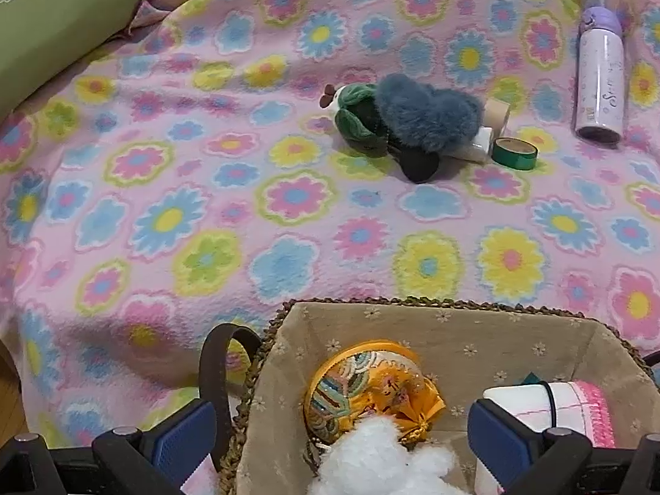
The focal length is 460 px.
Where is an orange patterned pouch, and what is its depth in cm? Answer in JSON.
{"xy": [372, 390], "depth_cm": 25.8}
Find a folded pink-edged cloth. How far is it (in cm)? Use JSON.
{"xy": [579, 403], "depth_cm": 24.2}
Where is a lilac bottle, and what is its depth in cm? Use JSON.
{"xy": [601, 76], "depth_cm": 45.6}
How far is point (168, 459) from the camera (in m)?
0.108
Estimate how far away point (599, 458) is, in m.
0.085
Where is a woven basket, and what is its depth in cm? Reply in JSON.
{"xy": [469, 323], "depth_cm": 29.4}
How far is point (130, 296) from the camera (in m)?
0.304
